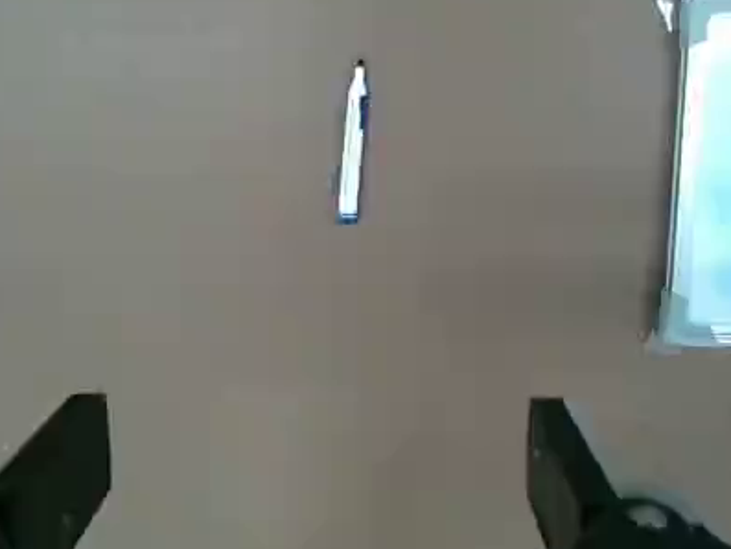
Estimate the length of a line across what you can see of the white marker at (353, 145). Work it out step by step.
Physical size ≈ 13.5 cm
Edge pixels: (346, 221), (361, 62)
Apparent size = √((361 - 346)² + (221 - 62)²) = 160 px
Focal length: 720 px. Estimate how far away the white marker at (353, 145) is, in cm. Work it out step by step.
Depth = focal length · physical size / apparent size = 720 · 13.5 / 160 = 60.8 cm
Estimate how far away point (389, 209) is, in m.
0.611
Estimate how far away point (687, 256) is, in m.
0.597
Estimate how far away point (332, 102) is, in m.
0.604
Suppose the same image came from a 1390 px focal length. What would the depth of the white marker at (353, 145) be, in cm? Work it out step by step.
Depth = focal length · physical size / apparent size = 1390 · 13.5 / 160 = 117.3 cm
